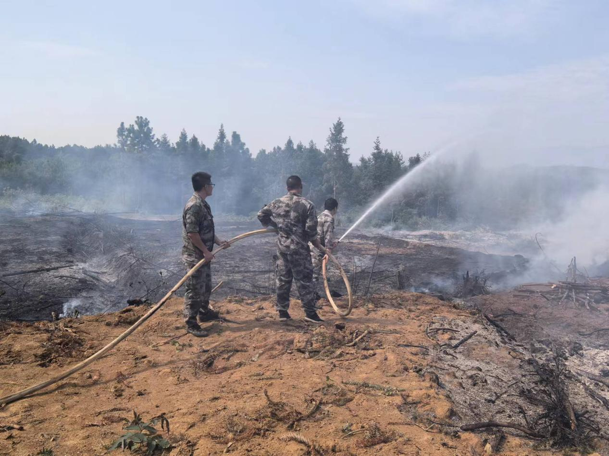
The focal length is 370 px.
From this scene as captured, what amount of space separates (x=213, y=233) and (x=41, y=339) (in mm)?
2581

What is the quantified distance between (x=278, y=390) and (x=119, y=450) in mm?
1478

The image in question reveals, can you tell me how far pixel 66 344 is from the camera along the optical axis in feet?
15.4

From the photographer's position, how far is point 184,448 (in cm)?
276

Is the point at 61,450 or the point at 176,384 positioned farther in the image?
the point at 176,384

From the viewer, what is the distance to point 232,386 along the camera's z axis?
3791 mm

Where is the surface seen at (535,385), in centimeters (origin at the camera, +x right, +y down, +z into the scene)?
(259, 176, 416)

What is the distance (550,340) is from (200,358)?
527 cm

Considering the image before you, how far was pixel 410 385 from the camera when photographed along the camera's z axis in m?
3.94

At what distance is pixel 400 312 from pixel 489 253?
13401 mm

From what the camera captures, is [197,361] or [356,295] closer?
[197,361]

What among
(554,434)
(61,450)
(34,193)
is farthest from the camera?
(34,193)

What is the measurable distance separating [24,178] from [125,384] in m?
38.4

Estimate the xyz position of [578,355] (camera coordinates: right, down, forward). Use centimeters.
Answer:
(397, 185, 537)

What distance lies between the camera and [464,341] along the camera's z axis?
5.28 metres

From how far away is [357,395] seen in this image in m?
3.69

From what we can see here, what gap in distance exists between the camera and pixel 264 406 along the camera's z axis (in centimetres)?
336

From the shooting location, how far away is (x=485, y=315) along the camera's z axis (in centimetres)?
643

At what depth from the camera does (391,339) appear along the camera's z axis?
525 centimetres

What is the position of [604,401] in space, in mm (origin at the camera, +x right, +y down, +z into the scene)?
(3171, 1838, 3926)

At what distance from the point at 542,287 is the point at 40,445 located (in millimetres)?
10195

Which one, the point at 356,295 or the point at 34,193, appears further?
the point at 34,193

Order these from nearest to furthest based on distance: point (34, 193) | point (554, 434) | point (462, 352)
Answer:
point (554, 434)
point (462, 352)
point (34, 193)
